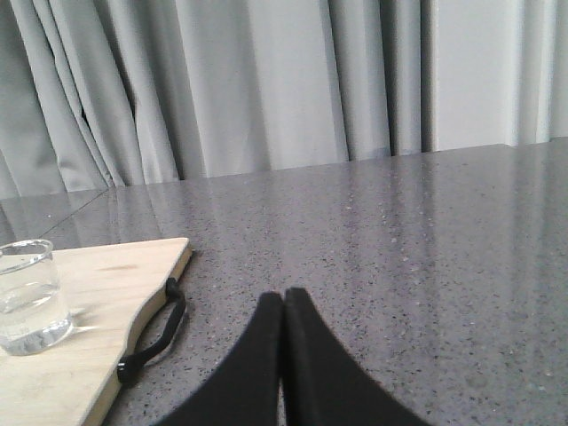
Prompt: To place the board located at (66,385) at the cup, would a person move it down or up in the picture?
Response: up

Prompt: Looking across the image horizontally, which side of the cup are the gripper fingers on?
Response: right

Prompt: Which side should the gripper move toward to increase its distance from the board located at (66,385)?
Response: right

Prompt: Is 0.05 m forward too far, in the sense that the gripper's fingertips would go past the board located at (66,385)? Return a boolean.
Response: false

